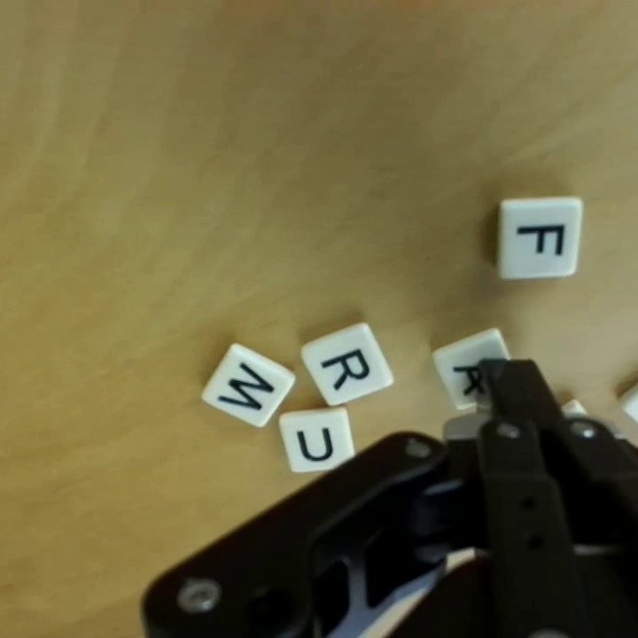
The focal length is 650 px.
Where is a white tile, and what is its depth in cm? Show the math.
Pixel: (345, 361)
Endpoints: (312, 378), (381, 351)
Apparent size = √((381 − 312)² + (378 − 351)²) = 74 px
True size ≈ 1.9 cm
Distance = focal length × true size ÷ apparent size = 650 × 1.9 ÷ 74 = 16.7 cm
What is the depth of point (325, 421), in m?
0.17
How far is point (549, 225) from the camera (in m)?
0.15
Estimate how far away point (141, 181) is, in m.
0.14
